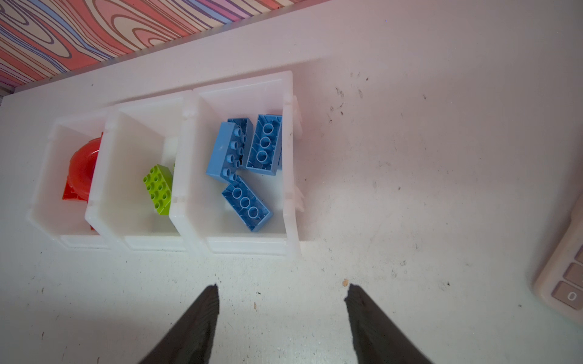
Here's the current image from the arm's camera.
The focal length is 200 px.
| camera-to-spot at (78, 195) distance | 29.1 centimeters. |
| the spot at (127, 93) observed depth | 39.6 centimeters. |
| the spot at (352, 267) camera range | 22.8 centimeters. |
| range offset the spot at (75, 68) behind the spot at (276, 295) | 24.5 centimeters. |
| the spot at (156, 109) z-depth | 26.4 centimeters. |
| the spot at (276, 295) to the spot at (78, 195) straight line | 30.7 centimeters. |
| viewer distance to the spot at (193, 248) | 23.5 centimeters. |
